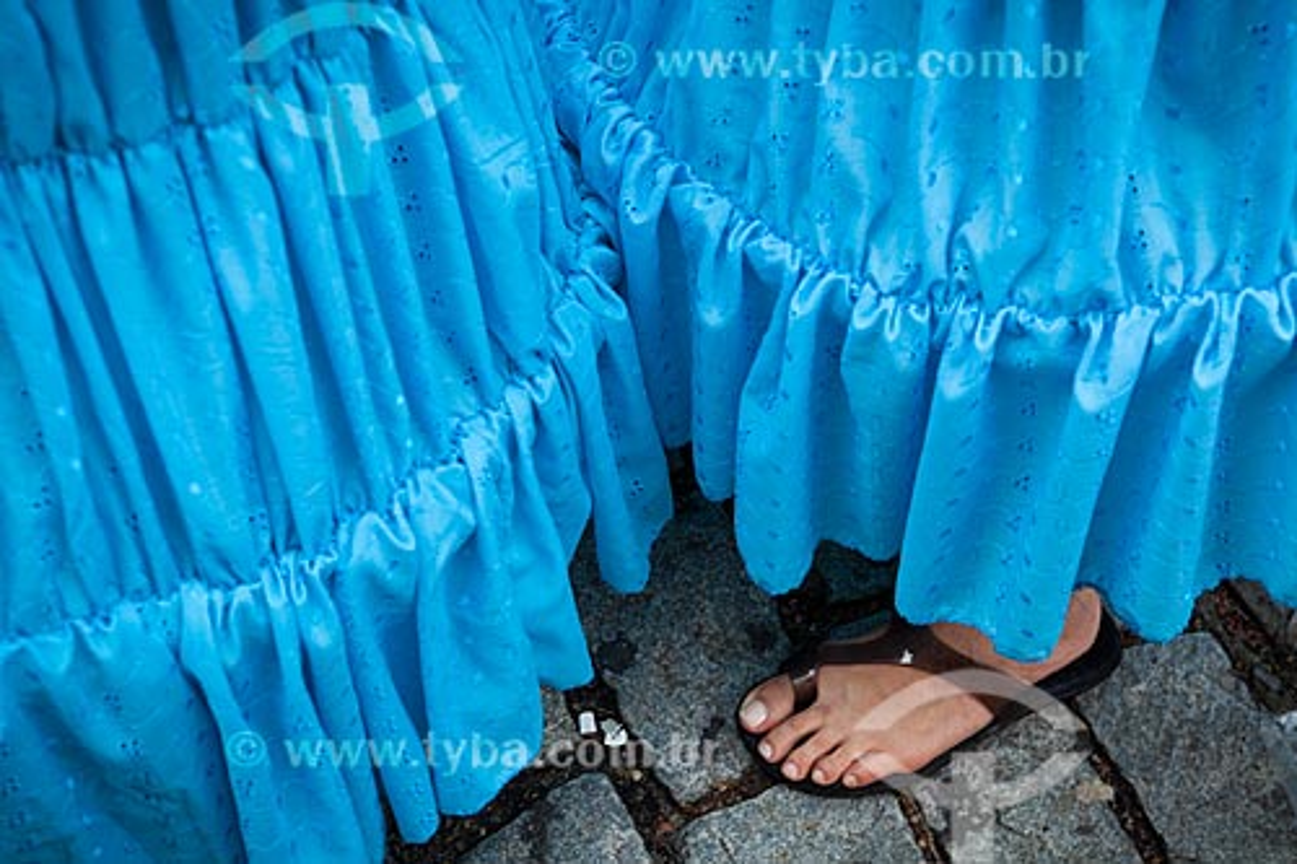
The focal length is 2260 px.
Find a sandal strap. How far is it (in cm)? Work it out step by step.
Location: (880, 655)
Edges: (784, 665), (981, 665)
Span in pixels = 981 - 784 = 197 px
True span ≈ 12.1 cm
Depth = focal length · true span / span in pixels = 2260 · 12.1 / 197 = 138.8 cm
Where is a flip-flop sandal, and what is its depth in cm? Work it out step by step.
Location: (932, 662)
Edges: (735, 717), (1119, 657)
Span in pixels = √((1119 - 735)² + (717 - 657)²) = 389 px
True span ≈ 23.9 cm
Depth = focal length · true span / span in pixels = 2260 · 23.9 / 389 = 138.9 cm
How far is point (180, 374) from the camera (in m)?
1.03
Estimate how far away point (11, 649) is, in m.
1.06
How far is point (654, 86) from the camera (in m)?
1.22
